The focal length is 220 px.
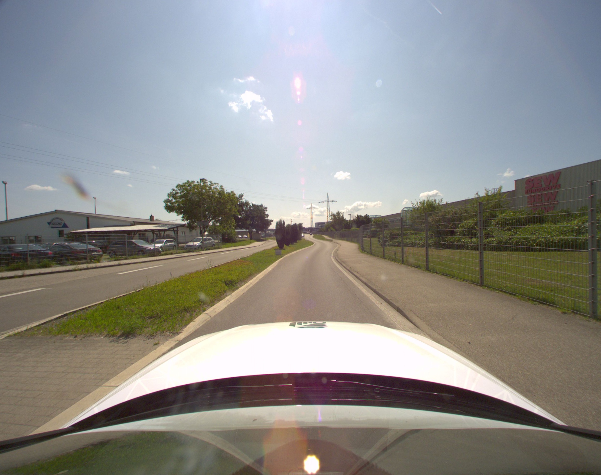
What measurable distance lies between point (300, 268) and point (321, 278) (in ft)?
9.34

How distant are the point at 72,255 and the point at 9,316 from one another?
12.9m

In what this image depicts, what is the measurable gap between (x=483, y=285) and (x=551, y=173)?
59.9m

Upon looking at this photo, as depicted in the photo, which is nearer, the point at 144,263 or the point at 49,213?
the point at 144,263

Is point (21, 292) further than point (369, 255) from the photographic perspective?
No

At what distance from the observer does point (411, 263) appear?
948 cm

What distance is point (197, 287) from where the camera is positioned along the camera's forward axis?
6.30 metres

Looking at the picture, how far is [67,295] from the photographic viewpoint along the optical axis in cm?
634

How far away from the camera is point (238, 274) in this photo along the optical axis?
839 centimetres

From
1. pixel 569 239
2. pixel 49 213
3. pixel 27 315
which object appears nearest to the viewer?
pixel 27 315

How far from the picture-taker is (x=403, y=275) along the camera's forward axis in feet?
23.7

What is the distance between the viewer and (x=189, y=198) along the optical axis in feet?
118

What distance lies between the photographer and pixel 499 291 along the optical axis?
196 inches

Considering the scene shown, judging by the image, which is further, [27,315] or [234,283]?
[234,283]

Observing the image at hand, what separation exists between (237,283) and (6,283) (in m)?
9.36

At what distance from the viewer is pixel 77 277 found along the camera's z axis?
947 cm

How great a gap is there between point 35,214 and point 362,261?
48.4 metres

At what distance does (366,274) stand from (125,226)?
38.5m

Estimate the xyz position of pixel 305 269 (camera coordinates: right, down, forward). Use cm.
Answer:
(2, 150, 1015)

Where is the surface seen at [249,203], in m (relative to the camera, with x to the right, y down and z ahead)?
(-14.93, -8.80, 60.91)

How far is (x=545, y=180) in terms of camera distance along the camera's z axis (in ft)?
148

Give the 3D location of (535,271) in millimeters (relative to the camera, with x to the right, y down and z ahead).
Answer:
(6444, 955, 6268)

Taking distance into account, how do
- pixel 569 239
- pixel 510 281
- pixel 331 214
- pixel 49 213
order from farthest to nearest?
pixel 331 214 > pixel 49 213 > pixel 569 239 > pixel 510 281
